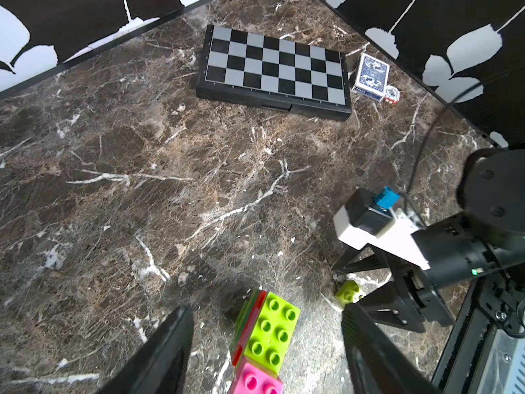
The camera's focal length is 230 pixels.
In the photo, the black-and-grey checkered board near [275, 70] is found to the right of the gripper.
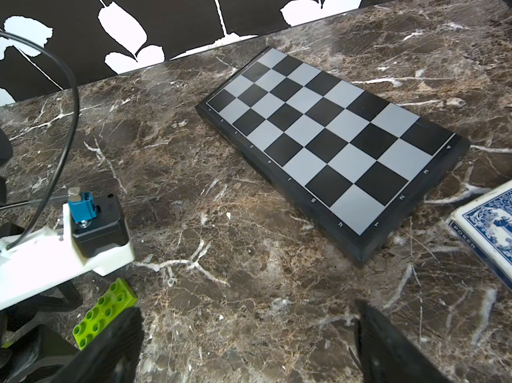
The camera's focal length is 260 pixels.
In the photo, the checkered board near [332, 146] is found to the right of the gripper.
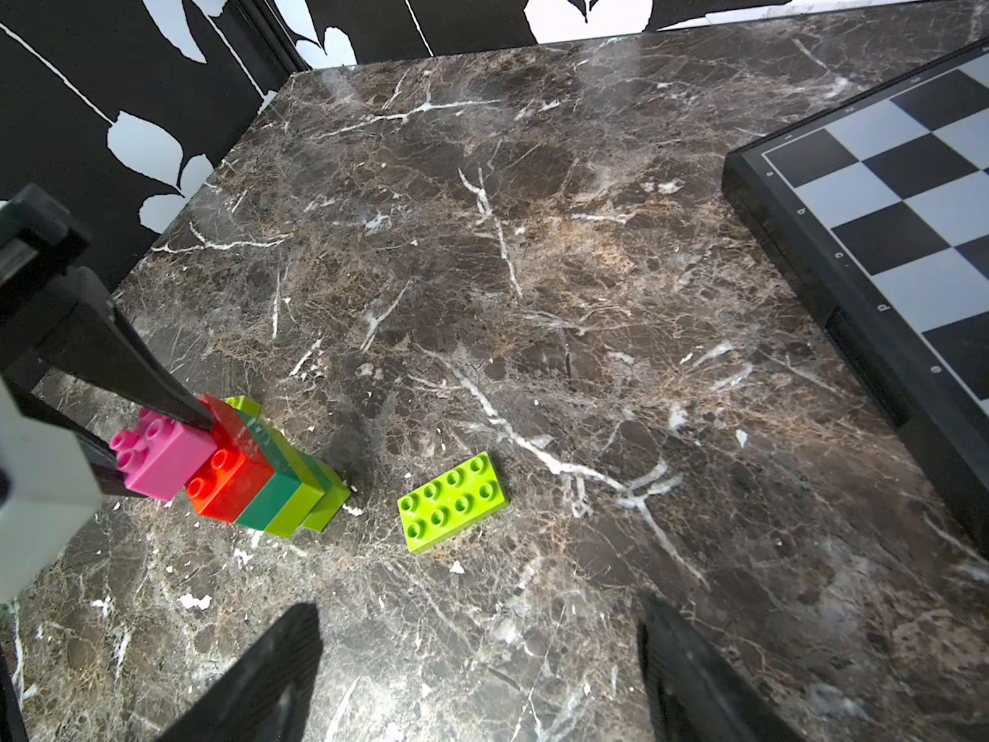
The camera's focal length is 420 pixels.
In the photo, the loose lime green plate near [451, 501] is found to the left of the gripper.
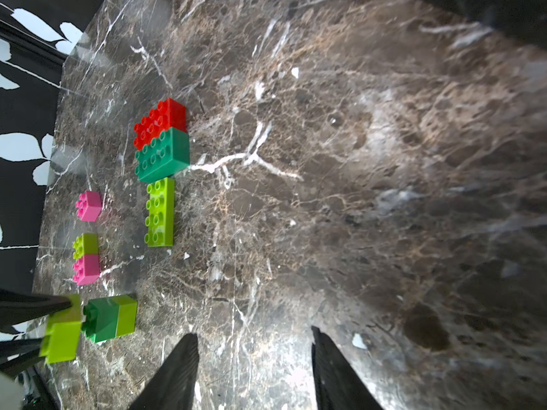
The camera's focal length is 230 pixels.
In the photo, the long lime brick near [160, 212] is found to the left of the gripper.
